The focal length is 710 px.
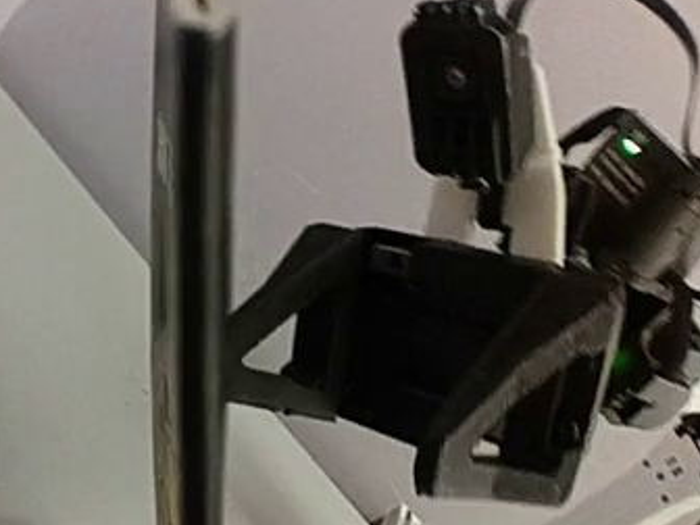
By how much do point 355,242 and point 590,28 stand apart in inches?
19.80

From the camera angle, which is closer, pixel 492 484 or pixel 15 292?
pixel 492 484

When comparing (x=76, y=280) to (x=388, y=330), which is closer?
(x=388, y=330)

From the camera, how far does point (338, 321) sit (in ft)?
0.783

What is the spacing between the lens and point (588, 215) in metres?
0.278

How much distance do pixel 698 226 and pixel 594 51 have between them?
405mm

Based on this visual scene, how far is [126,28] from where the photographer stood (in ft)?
2.415

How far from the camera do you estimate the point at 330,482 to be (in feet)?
2.522

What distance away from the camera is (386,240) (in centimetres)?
24.9

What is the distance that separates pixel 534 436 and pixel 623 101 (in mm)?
528

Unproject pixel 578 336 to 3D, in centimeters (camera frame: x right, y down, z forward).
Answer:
(6.3, 2.0, 18.7)

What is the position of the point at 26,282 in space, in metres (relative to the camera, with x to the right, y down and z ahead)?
(-0.280, 0.018, 0.571)

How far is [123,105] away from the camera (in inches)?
29.71

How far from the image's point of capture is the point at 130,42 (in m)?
0.738

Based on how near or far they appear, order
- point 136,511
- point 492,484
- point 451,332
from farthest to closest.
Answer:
point 136,511 > point 451,332 > point 492,484

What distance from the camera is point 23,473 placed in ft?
1.440

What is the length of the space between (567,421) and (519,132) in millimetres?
87

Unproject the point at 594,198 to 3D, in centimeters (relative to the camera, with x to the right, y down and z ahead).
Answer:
(10.0, -2.5, 27.7)

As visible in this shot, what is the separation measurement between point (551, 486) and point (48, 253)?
55.2 centimetres

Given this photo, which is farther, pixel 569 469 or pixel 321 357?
pixel 321 357

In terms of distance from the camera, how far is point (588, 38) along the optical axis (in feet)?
2.089

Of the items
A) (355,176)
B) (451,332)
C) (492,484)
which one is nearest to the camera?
(492,484)

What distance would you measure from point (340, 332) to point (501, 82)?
98mm
